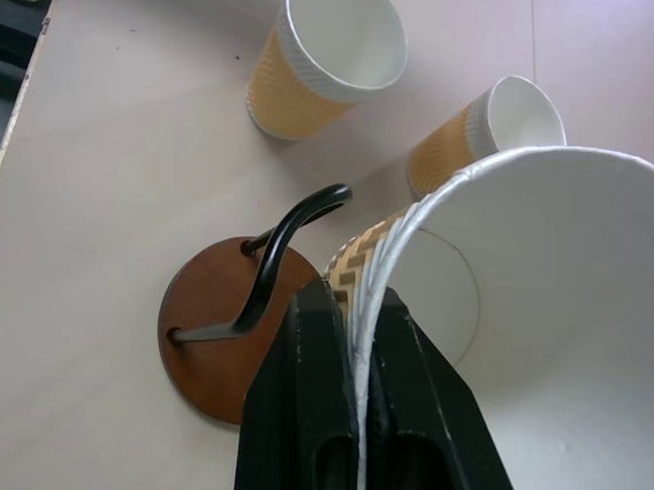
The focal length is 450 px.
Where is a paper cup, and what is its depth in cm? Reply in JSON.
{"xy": [335, 45], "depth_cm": 27.9}
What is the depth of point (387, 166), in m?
0.339
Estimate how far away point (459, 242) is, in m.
0.135
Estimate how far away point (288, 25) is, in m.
0.221
